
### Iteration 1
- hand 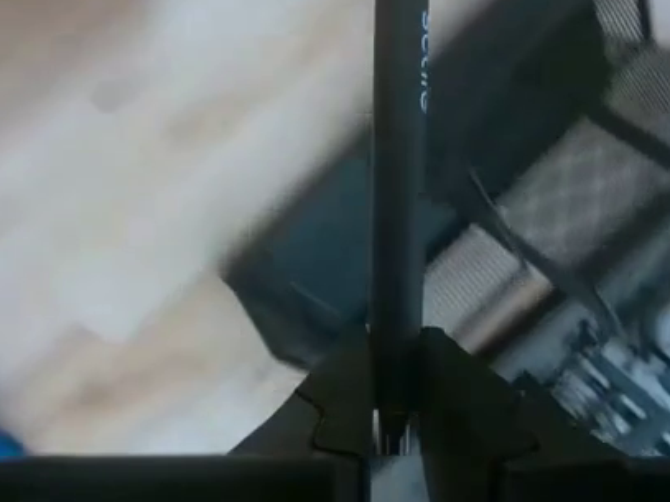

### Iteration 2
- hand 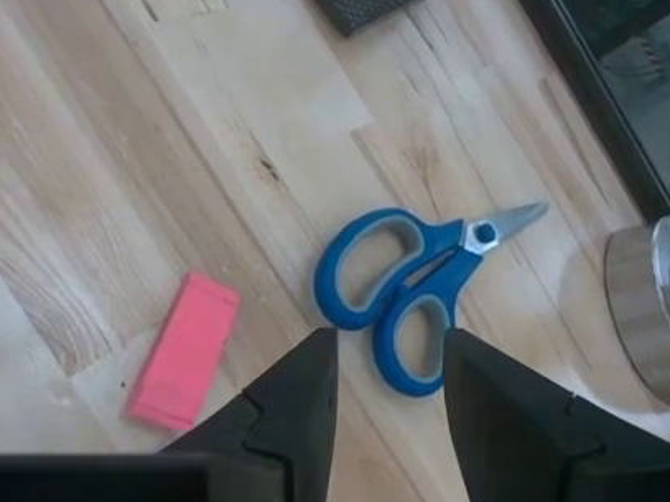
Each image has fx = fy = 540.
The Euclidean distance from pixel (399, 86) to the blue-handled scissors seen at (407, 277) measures eleven centimetres.
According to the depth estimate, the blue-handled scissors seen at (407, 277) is twenty-three centimetres from the camera.
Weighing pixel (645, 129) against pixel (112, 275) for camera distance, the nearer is pixel (112, 275).
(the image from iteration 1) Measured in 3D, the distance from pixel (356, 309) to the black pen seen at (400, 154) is twenty centimetres.
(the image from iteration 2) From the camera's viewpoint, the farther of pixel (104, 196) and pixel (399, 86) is pixel (399, 86).
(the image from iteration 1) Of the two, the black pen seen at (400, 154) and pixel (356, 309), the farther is pixel (356, 309).
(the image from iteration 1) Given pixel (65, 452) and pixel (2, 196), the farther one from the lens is pixel (65, 452).
